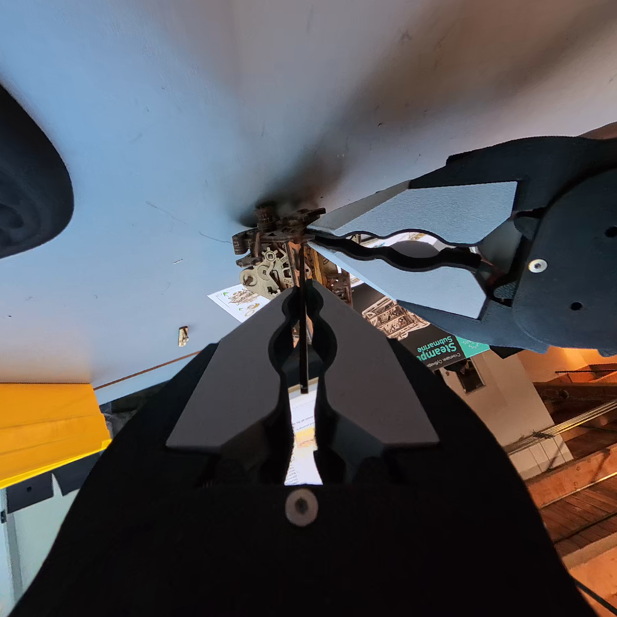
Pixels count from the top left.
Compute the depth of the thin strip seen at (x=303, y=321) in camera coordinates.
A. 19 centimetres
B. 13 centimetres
B

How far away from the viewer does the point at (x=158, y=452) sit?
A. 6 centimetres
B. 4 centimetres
A

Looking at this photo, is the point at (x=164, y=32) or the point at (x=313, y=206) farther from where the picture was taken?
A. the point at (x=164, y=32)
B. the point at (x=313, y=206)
B

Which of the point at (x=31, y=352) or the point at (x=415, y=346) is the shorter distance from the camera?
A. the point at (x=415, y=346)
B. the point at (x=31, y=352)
B

